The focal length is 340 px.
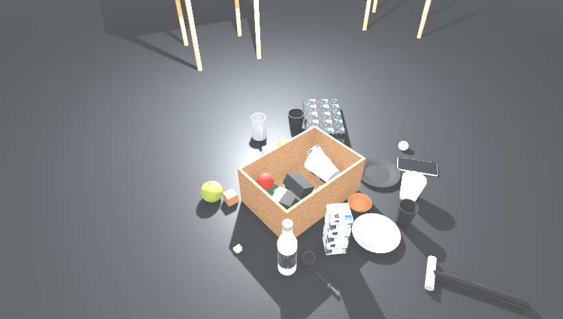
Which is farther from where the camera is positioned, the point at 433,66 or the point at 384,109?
the point at 433,66

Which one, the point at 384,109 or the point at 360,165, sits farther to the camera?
the point at 384,109

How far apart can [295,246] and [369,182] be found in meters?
0.502

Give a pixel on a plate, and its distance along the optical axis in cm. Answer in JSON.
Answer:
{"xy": [380, 172], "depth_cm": 142.2}

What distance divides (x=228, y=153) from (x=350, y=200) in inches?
22.27

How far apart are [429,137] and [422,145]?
79mm

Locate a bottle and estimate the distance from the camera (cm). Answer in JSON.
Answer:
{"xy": [287, 249], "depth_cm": 99.5}

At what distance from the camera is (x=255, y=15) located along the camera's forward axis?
1994 millimetres

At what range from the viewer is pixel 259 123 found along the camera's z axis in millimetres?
1516

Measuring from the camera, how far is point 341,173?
3.883ft

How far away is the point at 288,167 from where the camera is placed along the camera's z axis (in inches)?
55.10

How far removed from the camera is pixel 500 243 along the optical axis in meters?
1.174

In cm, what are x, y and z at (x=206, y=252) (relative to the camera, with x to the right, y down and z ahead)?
(-25.2, 31.0, 115.4)

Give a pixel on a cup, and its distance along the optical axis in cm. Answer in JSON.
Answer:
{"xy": [413, 181], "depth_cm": 131.4}

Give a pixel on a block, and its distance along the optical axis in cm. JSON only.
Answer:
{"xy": [230, 197], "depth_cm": 127.4}

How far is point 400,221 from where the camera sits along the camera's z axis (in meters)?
1.202

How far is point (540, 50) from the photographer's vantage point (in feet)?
7.387

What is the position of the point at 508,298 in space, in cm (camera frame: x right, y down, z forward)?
(66.4, 40.7, 100.9)

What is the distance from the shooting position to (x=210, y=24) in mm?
2582

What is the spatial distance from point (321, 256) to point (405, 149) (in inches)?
26.01

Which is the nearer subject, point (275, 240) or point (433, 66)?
point (275, 240)
